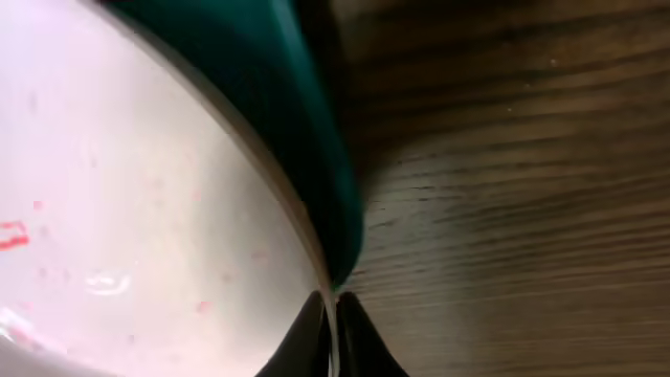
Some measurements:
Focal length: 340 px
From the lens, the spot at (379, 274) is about 4.9 inches away.
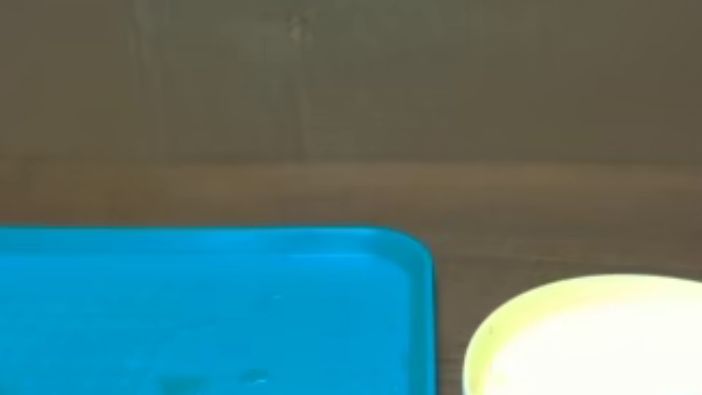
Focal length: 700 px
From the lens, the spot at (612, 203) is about 21.6 inches away.
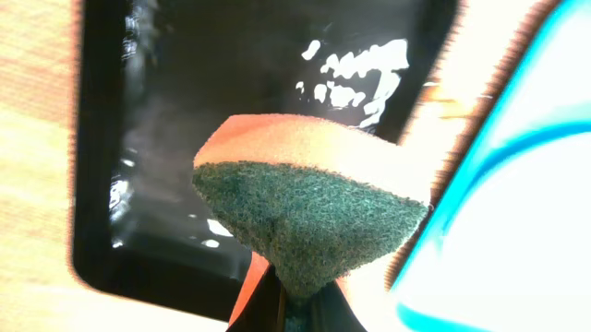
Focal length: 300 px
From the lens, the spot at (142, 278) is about 9.7 inches away.
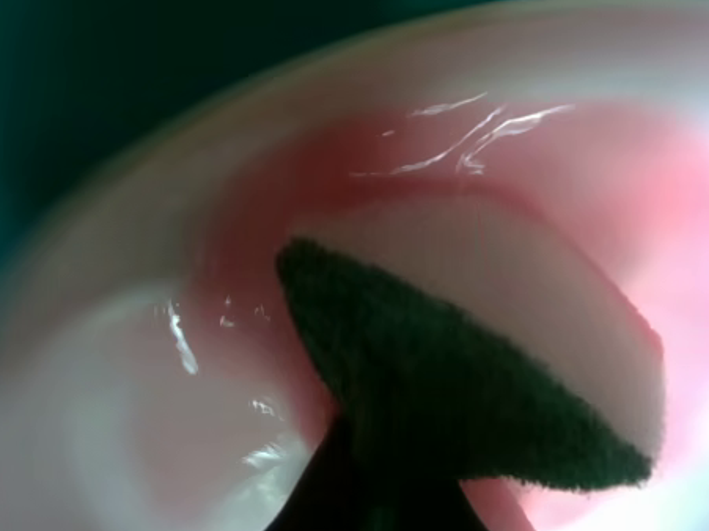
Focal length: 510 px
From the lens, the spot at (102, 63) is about 2.6 inches away.
